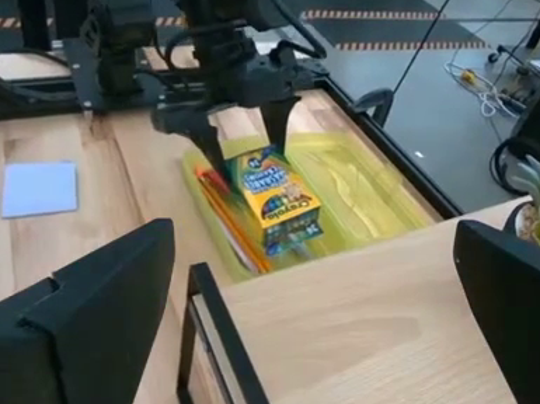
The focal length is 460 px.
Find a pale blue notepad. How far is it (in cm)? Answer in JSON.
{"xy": [38, 183], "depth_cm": 54.6}
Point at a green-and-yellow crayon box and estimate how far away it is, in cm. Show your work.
Location: (282, 199)
Opposite edges: (254, 150), (300, 242)
Size in the image = sqrt((300 - 254)^2 + (242 - 150)^2) = 103 px
Physical size ≈ 11.6 cm
Depth = focal length * physical size / size in the image = 460 * 11.6 / 103 = 51.8 cm
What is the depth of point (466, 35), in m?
3.802
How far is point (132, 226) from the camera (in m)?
0.524
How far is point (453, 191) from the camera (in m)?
2.145
